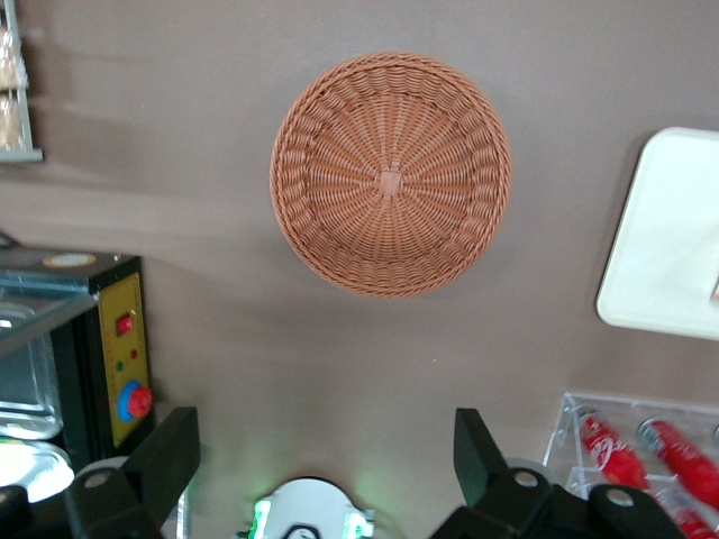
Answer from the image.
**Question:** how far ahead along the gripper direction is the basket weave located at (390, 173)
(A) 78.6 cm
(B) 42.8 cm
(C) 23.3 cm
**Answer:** (B) 42.8 cm

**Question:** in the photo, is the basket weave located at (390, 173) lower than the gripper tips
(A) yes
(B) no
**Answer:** (B) no

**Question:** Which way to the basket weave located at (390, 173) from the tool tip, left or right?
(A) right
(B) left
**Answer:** (A) right

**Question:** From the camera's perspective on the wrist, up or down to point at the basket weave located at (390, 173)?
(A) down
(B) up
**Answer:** (B) up

